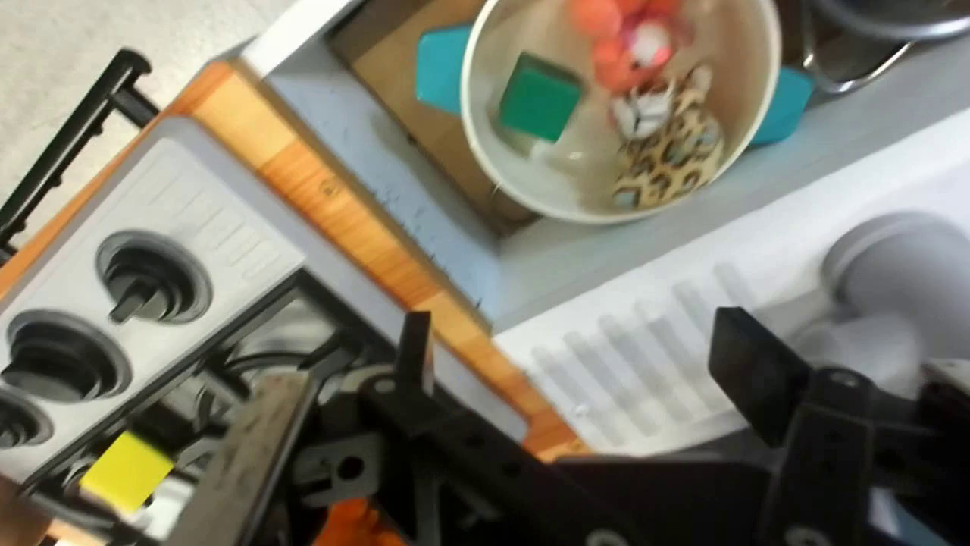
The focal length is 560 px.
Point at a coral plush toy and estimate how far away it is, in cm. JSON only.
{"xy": [615, 46], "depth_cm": 24.4}
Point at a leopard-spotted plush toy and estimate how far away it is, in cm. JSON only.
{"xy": [674, 155], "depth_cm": 24.3}
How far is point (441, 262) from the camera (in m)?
0.26
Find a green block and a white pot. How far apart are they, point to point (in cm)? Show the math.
Green block: pixel (540, 97), depth ~ 25.7 cm
White pot: pixel (588, 178), depth ~ 26.9 cm
Difference in the image plane ~ 4.3 cm
Depth difference = 26.9 - 25.7 = 1.2 cm
Straight-line distance = sqrt(difference in the image plane**2 + depth difference**2) = sqrt(4.3**2 + 1.2**2) = 4.5 cm
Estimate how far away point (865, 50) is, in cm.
23.0
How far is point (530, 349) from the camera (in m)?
0.27
